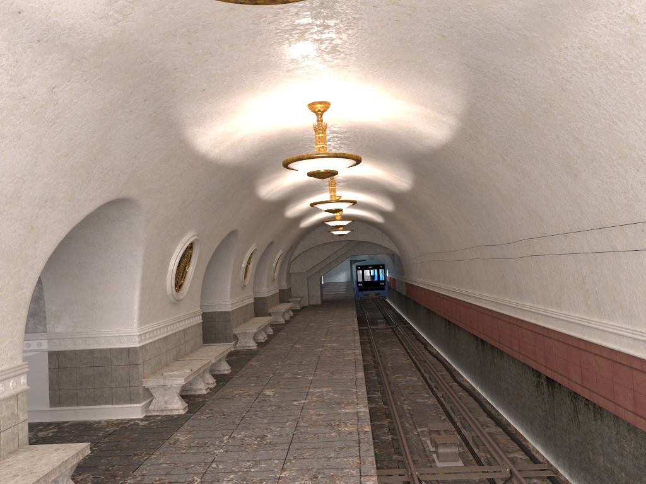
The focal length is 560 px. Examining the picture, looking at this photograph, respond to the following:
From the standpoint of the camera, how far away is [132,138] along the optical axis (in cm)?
549

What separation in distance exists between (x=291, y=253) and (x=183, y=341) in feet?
51.2

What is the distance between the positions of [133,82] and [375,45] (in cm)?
217

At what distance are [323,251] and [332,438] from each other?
20906 millimetres

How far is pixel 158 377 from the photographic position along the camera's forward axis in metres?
7.93

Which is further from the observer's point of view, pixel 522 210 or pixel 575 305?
pixel 522 210

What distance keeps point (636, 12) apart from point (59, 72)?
3676 millimetres

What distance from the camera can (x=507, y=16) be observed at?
3.91 metres

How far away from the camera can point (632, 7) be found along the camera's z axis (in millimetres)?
3113

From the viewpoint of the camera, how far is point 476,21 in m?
4.17

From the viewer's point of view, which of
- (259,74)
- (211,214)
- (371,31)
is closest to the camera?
(371,31)

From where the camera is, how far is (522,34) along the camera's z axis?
4.04 metres

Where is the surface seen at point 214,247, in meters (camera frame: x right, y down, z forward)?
(-2.19, 0.11, 11.28)

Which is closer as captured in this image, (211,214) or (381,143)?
(381,143)

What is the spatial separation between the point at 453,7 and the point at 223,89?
2.59 meters

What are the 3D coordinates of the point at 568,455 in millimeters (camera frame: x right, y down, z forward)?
(3188, 2771, 7259)

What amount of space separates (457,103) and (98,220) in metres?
4.62

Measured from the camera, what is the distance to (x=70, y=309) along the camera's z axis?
783 centimetres

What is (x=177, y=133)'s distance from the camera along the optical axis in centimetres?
617

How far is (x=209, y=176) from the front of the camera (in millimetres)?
8269

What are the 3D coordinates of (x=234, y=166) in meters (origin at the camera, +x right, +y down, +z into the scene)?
(-1.38, -1.18, 8.68)

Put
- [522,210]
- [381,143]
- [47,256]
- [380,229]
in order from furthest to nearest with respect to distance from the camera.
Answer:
[380,229]
[381,143]
[522,210]
[47,256]

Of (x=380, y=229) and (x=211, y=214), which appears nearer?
(x=211, y=214)
